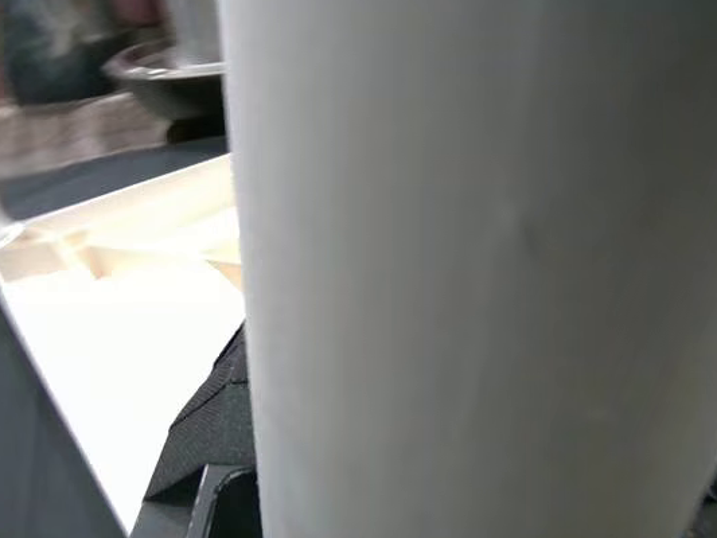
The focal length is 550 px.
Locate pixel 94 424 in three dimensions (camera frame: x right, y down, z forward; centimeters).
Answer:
(-12.9, 7.6, 26.7)

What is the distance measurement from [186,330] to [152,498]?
0.276 meters

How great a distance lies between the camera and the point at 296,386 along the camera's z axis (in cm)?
5.6

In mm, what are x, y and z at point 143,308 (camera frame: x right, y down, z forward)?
(-140, 26, 352)

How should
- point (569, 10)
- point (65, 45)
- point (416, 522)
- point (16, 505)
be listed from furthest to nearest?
point (65, 45)
point (16, 505)
point (416, 522)
point (569, 10)

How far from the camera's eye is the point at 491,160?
0.041 meters

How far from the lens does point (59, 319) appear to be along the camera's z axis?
0.343 meters

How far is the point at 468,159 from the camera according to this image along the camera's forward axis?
0.136 ft

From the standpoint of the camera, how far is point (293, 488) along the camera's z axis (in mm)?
62

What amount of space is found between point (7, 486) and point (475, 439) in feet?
0.992

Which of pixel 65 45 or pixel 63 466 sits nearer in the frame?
pixel 63 466

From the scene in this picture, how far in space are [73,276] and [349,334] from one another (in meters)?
0.393

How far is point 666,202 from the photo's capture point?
42 millimetres

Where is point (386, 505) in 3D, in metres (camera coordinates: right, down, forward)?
(0.003, 0.025, 0.058)

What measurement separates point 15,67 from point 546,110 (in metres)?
1.049

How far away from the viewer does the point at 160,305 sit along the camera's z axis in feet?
1.160

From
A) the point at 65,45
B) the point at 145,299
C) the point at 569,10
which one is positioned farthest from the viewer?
the point at 65,45

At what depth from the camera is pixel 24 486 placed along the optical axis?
0.891 ft

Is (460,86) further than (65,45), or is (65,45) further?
(65,45)

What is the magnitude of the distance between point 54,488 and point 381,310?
28.7cm

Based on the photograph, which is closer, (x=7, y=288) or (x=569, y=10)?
(x=569, y=10)

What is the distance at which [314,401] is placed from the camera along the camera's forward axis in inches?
2.18
